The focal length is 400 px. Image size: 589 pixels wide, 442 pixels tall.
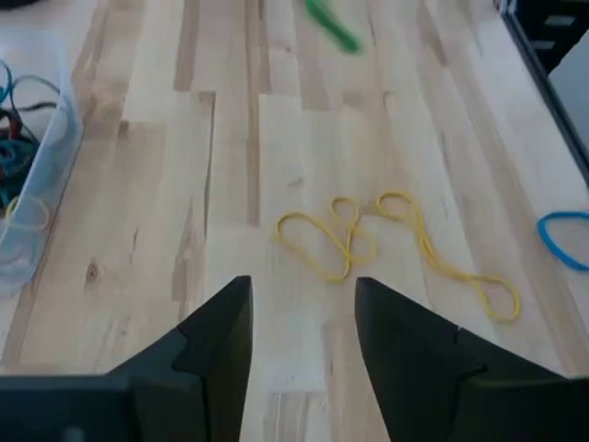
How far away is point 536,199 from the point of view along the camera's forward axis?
381 millimetres

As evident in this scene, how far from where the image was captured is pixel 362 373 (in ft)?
0.920

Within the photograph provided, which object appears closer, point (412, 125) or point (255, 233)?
point (255, 233)

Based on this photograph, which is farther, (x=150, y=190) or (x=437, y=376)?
(x=150, y=190)

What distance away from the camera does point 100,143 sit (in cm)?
34.9

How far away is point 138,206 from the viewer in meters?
0.322

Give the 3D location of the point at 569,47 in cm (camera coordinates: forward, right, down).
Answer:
(69.8, 46.4, -29.3)

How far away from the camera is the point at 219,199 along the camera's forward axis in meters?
0.336

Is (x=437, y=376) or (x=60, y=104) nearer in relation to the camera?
(x=437, y=376)

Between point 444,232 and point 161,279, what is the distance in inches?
9.38

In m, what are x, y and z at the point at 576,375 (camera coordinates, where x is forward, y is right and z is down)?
(0.301, 0.206, 0.113)

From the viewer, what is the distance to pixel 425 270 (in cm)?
32.8

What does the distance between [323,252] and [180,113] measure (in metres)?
0.193

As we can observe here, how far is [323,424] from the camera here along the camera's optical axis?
0.854ft

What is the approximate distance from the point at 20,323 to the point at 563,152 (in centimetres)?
50.8

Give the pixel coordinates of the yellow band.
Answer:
(417,231)

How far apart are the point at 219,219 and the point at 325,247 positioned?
0.091 m

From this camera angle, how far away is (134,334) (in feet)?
0.889
